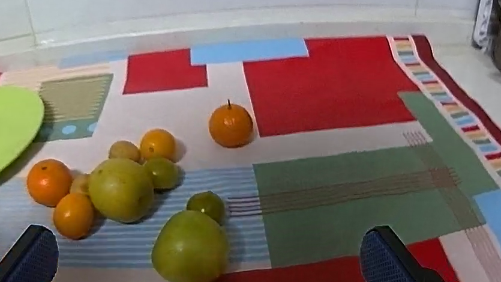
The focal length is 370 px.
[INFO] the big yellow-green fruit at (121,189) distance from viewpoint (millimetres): 257
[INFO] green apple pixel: (190,248)
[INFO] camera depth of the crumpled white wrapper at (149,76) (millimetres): Not in view
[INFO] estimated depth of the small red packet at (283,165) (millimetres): Small red packet not visible
